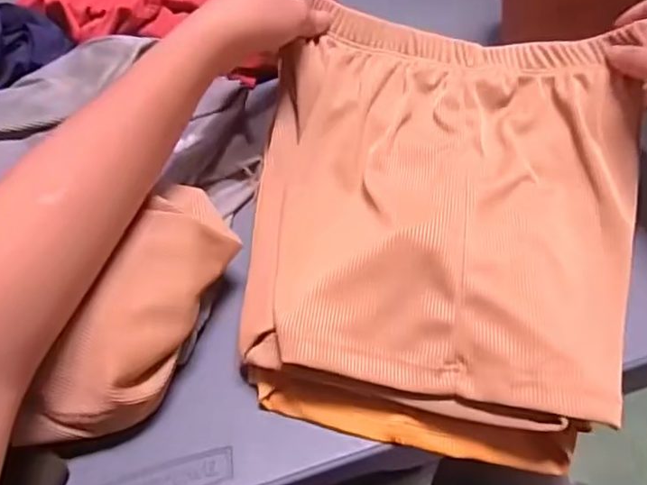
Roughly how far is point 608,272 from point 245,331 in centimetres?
20.7

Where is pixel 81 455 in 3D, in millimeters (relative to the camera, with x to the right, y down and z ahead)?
(-126, 111, 315)

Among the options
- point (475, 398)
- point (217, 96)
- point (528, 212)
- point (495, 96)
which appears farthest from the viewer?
point (217, 96)

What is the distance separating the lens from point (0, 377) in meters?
0.246

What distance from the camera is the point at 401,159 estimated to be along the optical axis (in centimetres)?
37.1

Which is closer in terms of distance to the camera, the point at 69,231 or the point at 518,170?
the point at 69,231

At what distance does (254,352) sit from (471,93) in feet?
0.705

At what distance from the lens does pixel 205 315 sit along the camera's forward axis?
35.5 cm

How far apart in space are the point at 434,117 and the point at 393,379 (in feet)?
0.589

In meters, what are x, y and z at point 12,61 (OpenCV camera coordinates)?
(-0.251, -0.146, 0.473)

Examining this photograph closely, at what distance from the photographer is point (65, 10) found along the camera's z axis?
49.3 centimetres

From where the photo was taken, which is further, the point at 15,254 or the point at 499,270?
the point at 499,270

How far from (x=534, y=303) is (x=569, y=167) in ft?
0.370

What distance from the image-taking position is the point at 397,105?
1.295 ft

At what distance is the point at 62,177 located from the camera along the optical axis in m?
0.272

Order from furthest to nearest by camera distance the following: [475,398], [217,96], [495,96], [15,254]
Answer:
[217,96], [495,96], [475,398], [15,254]

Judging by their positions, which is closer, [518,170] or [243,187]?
[518,170]

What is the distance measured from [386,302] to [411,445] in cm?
7.4

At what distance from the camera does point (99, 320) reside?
30.0 centimetres

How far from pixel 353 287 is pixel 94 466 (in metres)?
0.164

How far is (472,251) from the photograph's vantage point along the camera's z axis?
0.322 metres

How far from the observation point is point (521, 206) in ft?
1.163

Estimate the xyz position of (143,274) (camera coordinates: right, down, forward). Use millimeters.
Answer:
(-94, 17, 314)
